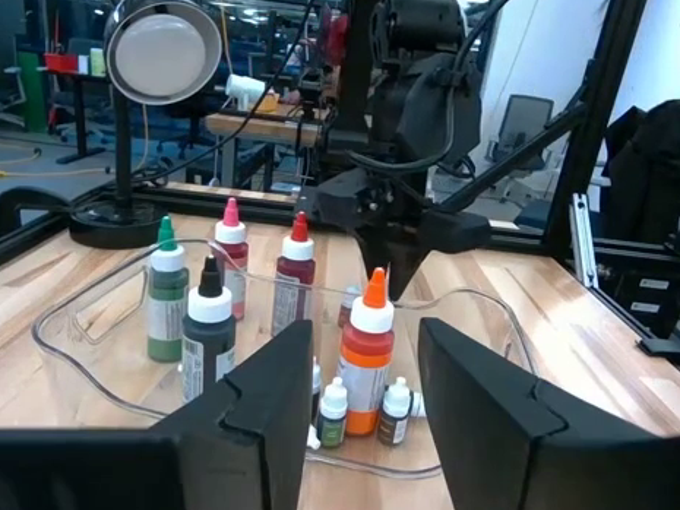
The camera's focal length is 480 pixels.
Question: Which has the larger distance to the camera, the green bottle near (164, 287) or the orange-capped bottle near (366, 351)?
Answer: the green bottle

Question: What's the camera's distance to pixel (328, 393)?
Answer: 31.7cm

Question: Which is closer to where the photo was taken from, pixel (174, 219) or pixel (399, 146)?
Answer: pixel (399, 146)

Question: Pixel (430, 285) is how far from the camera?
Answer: 62.2cm

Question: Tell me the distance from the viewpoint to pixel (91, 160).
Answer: 403.6cm

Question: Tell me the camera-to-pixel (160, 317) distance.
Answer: 37.3cm

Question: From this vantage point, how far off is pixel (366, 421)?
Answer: 33.3cm

